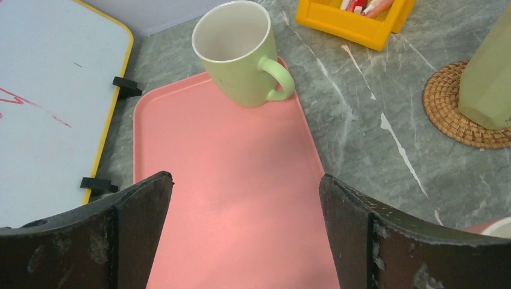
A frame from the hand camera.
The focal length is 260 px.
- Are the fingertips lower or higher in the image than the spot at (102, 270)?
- Higher.
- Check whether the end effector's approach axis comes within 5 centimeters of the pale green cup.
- Yes.
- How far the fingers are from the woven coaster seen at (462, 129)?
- Approximately 25 centimeters.
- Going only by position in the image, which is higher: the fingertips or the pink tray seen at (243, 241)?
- The fingertips.
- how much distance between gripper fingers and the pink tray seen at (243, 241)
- Approximately 15 centimeters.
